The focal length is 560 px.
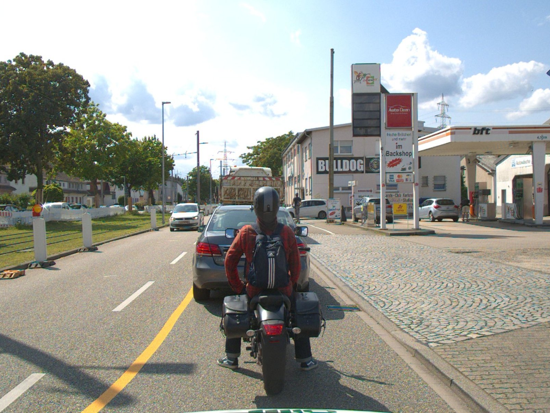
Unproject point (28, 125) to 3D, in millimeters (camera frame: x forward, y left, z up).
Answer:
(40480, 18152, 5650)

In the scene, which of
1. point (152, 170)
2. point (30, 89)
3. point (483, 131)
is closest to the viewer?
point (483, 131)

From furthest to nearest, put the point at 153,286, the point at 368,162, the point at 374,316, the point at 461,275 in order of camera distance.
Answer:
1. the point at 368,162
2. the point at 461,275
3. the point at 153,286
4. the point at 374,316

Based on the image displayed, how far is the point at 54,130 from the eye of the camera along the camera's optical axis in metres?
43.5

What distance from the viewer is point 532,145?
96.3 feet

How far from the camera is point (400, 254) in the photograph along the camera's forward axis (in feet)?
49.8

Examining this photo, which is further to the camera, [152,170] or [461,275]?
[152,170]

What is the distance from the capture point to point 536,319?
6.95m

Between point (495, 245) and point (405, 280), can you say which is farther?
point (495, 245)

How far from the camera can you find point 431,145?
32031 mm

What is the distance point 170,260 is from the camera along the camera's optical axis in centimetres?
1452

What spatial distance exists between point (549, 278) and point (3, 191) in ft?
254

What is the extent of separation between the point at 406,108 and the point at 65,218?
30.4m

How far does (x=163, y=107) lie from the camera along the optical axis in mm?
41368

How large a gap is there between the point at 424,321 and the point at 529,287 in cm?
309

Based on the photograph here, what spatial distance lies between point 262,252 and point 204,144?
216 ft

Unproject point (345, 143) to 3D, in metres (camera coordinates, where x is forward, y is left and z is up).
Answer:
(50.01, -6.36, 5.43)

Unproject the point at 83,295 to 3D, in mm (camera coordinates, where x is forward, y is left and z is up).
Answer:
(9337, 3237, -1430)

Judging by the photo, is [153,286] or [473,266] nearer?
[153,286]

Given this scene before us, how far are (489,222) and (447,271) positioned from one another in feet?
74.0

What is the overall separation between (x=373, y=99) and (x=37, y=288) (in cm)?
1883

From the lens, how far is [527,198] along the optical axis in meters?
30.5

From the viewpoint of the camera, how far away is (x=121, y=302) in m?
8.51
